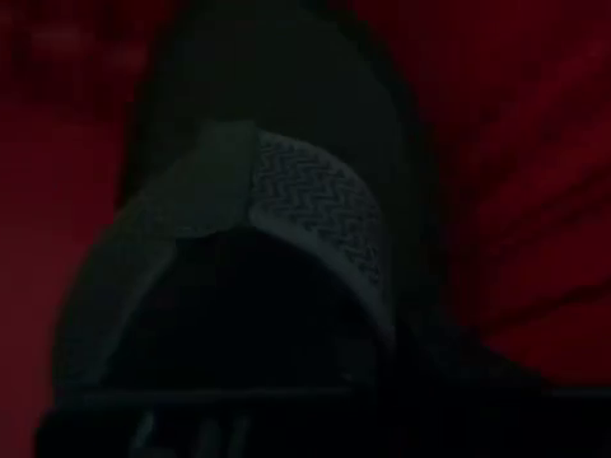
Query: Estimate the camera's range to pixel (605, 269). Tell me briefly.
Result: Estimated at 11.5 centimeters.
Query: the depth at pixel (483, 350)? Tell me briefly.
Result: It's 6.6 centimeters away.
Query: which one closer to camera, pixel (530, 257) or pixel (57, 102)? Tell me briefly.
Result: That would be pixel (530, 257).
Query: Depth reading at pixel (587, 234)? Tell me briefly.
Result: Approximately 12.1 centimeters.
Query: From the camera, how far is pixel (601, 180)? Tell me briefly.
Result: 11.8 centimeters from the camera.
